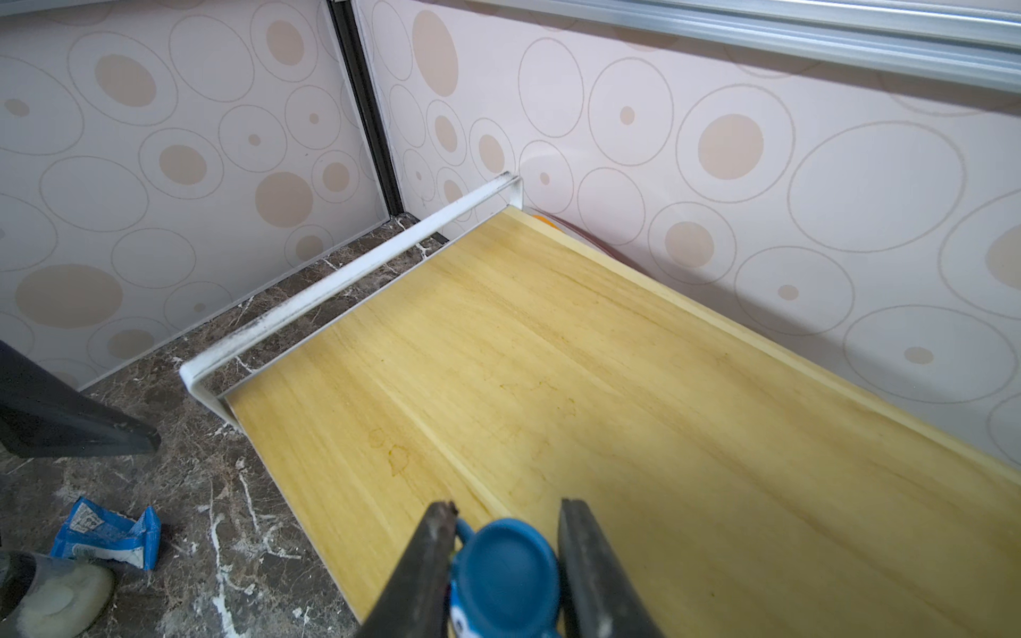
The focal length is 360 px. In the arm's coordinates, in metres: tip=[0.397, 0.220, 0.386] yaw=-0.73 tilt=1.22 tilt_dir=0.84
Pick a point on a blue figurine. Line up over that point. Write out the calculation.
Blue figurine: pixel (506, 574)
Spot straight below the gripper: (509, 555)
Offset right in the image: about -0.001 m
Offset up in the image: about -0.014 m
Image right, in the arm's axes = (cos(yaw), sin(yaw)) = (cos(-0.73), sin(-0.73)) = (0.745, -0.667)
Image up, in the arm's axes = (-sin(yaw), cos(yaw)) = (0.667, 0.745)
Move = offset right * image right + offset up * image up = -0.001 * (0.745, -0.667) + (-0.014) * (0.667, 0.745) = (-0.010, -0.010) m
New position = tip + move = (0.397, 0.220) + (-0.010, -0.010) = (0.387, 0.210) m
Length of the move = sqrt((-0.010)^2 + (-0.010)^2) = 0.014 m
Already lined up (within 0.02 m)? 0.014 < 0.02, so yes
